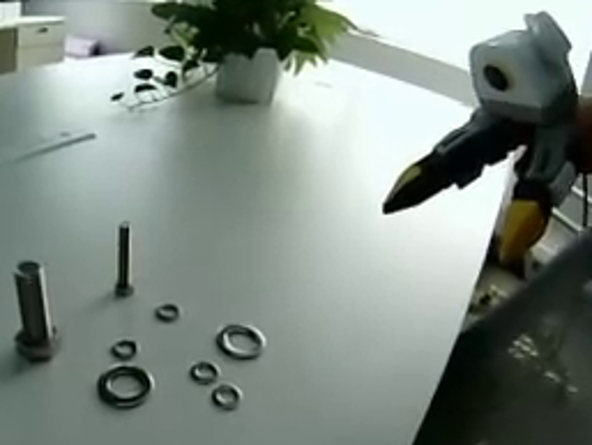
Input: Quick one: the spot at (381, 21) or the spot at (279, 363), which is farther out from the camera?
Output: spot at (381, 21)
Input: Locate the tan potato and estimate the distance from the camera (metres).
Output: no tan potato in view
